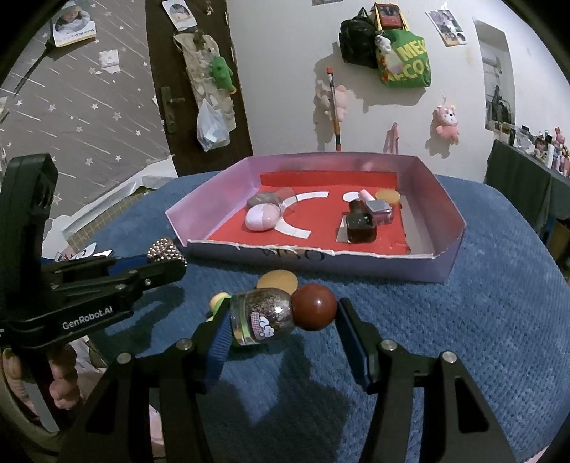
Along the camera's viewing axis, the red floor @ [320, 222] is 0.29 m out.
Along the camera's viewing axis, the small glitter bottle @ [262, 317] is 0.10 m out.
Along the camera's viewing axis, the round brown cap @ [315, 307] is 0.10 m out.
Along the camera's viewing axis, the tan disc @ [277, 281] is 0.20 m out.
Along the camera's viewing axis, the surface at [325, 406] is 0.12 m out.
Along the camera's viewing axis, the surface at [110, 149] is 0.55 m out.
